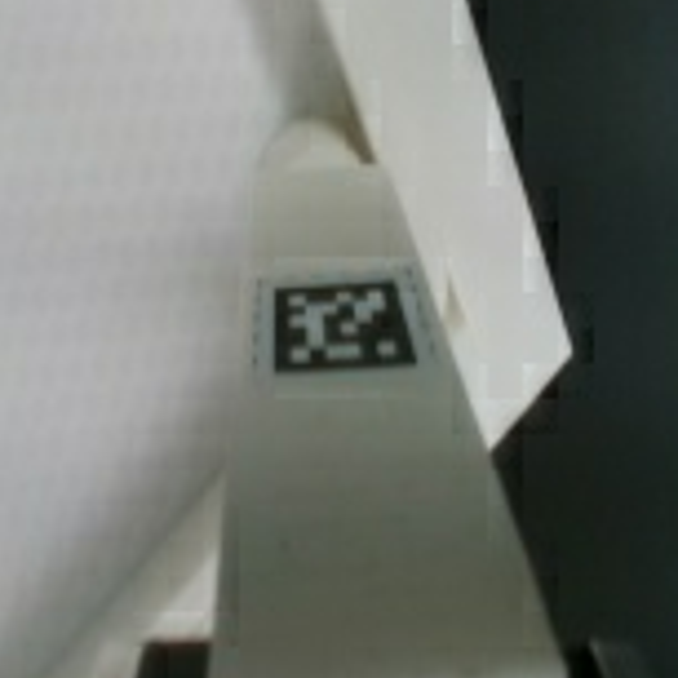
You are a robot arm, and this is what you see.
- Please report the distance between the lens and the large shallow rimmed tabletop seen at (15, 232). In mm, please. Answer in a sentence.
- It's roughly 176 mm from the lens.
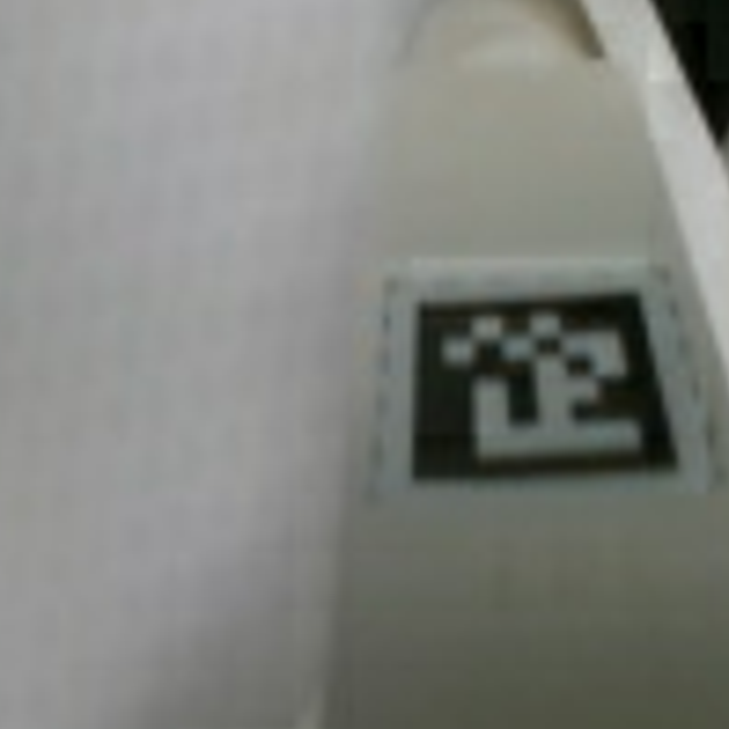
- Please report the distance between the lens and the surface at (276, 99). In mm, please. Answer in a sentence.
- It's roughly 172 mm from the lens.
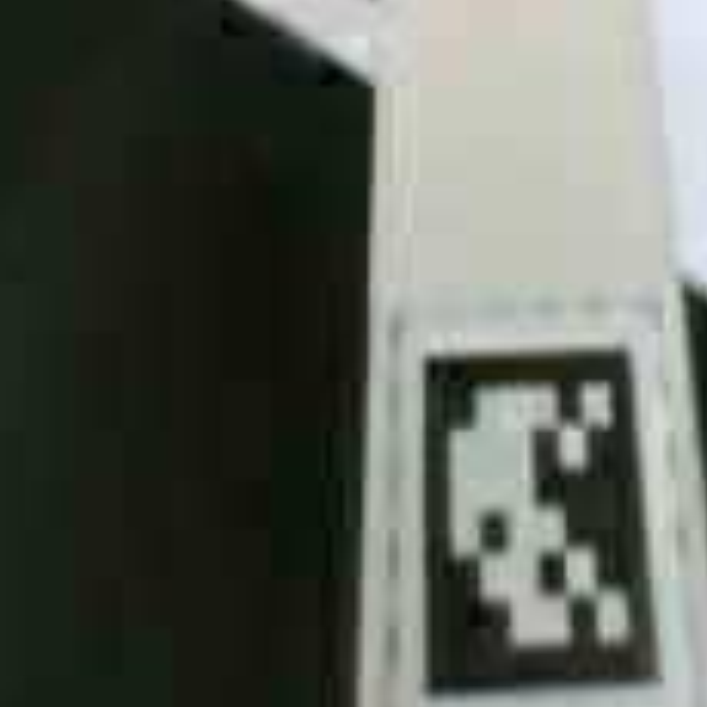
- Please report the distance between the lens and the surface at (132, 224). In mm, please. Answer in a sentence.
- It's roughly 200 mm from the lens.
